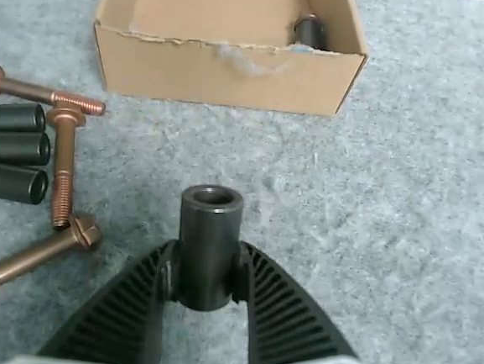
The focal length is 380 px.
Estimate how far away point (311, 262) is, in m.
0.197
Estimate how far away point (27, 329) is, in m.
0.164
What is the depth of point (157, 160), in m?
0.220
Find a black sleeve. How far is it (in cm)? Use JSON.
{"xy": [211, 230], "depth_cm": 11.5}
